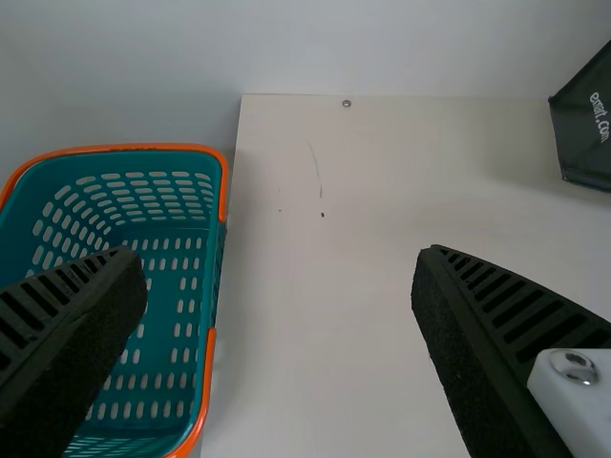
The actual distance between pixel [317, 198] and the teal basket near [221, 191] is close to 13.7 centimeters.
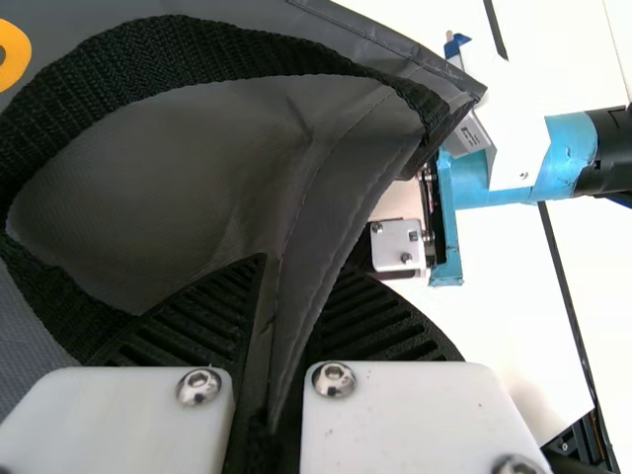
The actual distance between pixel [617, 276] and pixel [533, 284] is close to 19.2 centimeters.
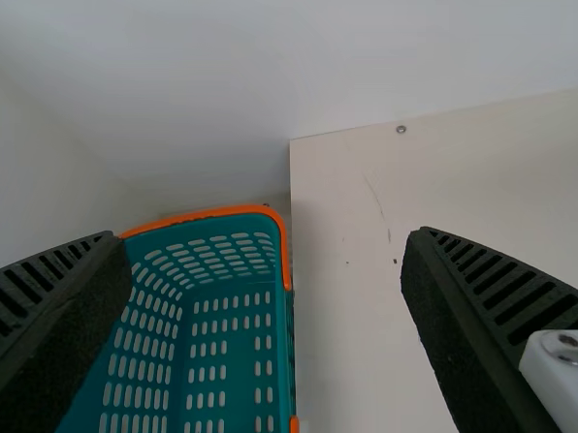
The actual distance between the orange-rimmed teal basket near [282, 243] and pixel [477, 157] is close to 28.8 centimeters.
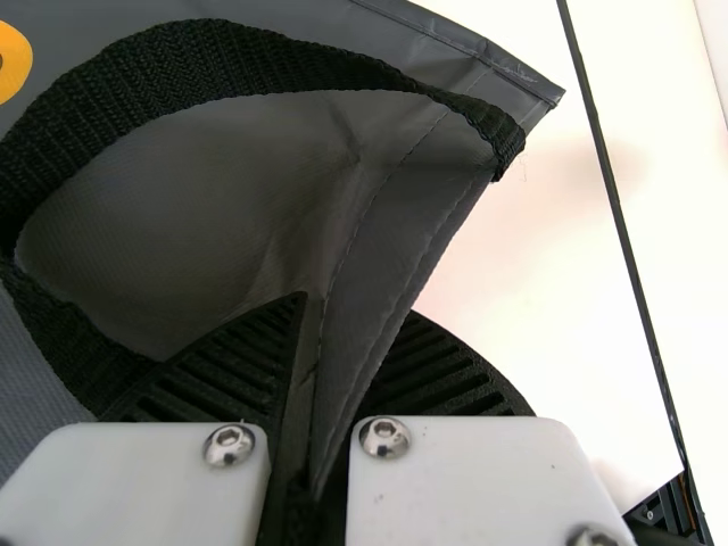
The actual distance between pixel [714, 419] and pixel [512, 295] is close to 34.9 centimeters.
